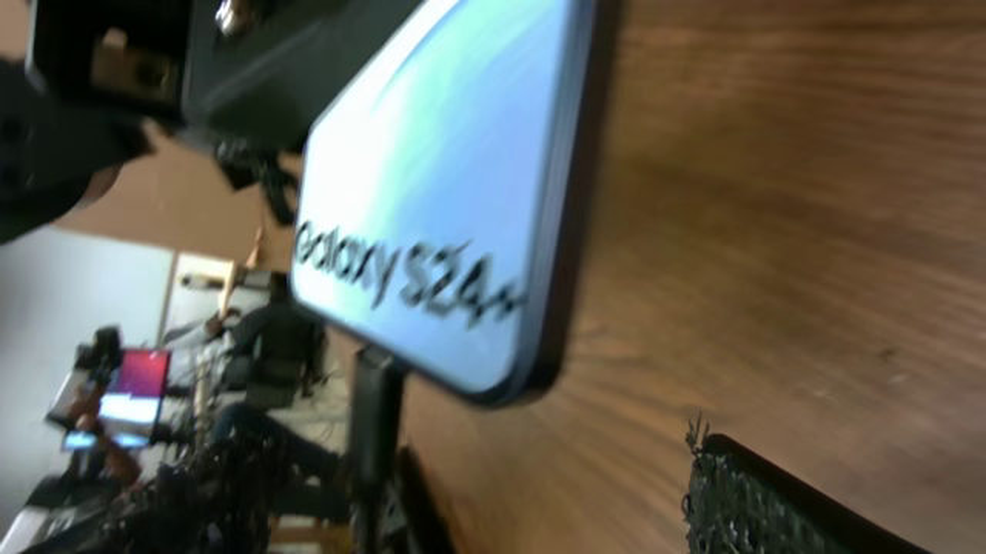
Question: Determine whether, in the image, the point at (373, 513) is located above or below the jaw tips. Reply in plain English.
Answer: The point at (373, 513) appears below the jaw tips in the image.

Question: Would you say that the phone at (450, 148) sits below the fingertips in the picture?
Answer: No.

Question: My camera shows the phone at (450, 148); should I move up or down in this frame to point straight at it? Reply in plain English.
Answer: The answer is up.

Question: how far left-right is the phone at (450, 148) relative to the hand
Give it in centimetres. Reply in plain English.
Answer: 0.5 centimetres to the left.

